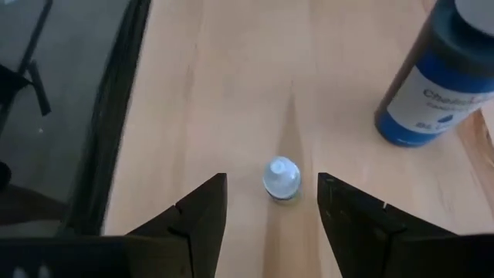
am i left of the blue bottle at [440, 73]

yes

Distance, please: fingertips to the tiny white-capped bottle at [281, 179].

Around 0.003 metres to the tiny white-capped bottle at [281, 179].

